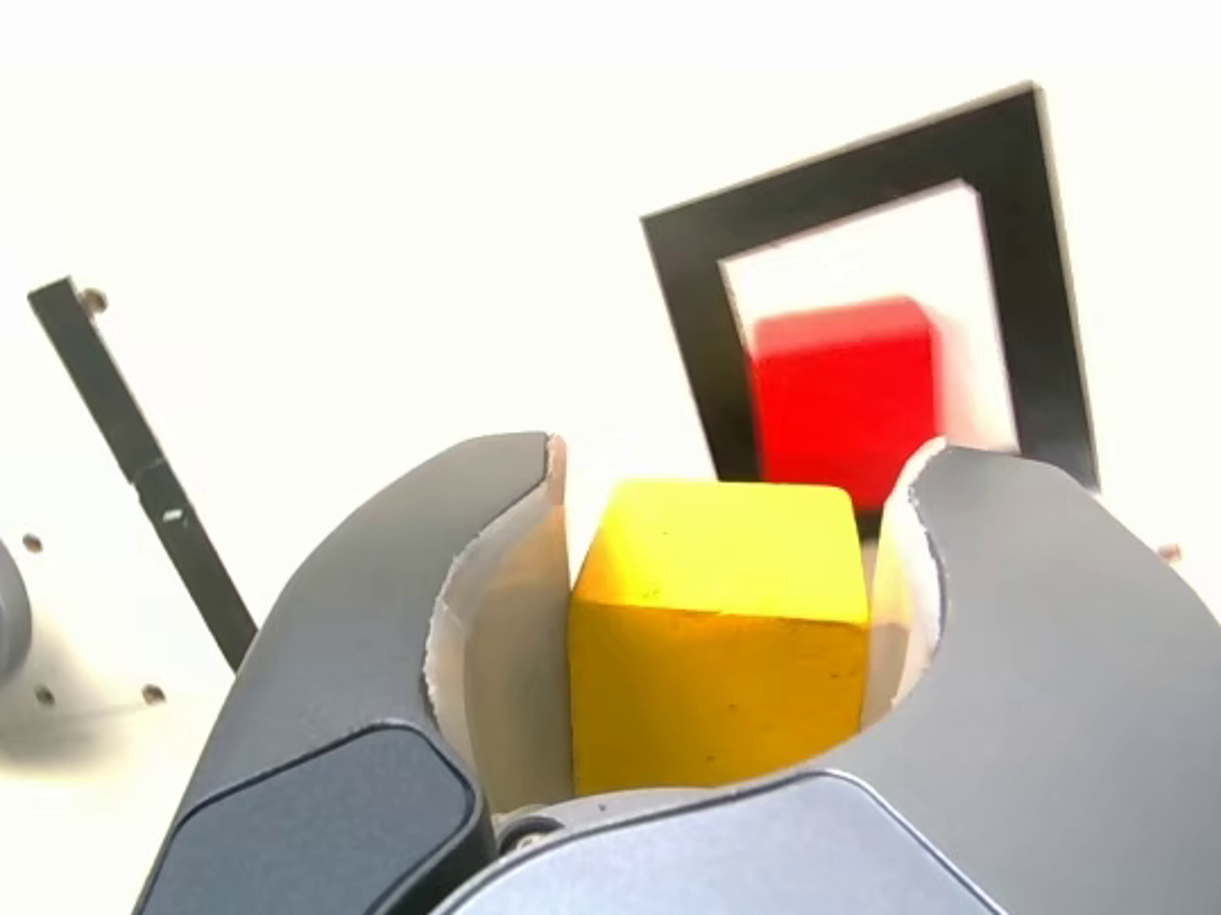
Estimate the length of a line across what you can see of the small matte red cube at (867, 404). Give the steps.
Actual size ≈ 4.0 cm
Edges: (755, 404), (936, 404)
Apparent size = 936 - 755 = 181 px
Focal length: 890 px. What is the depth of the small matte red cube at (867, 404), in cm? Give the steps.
Distance = focal length * actual size / apparent size = 890 * 4.0 / 181 = 19.7 cm
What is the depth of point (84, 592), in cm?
32.2
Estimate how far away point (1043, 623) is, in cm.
7.4
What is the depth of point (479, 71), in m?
0.226
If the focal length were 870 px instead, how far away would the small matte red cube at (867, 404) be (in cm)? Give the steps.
Distance = focal length * actual size / apparent size = 870 * 4.0 / 181 = 19.2 cm
